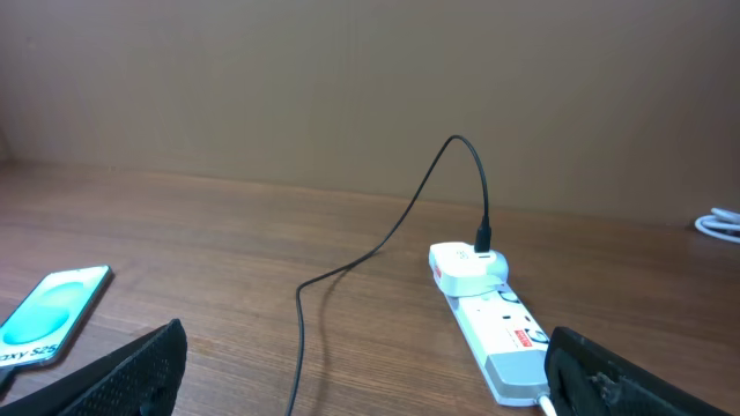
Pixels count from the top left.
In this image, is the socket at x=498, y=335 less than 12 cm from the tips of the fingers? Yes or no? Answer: No.
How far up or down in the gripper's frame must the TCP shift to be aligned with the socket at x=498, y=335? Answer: Down by 16.1 cm.
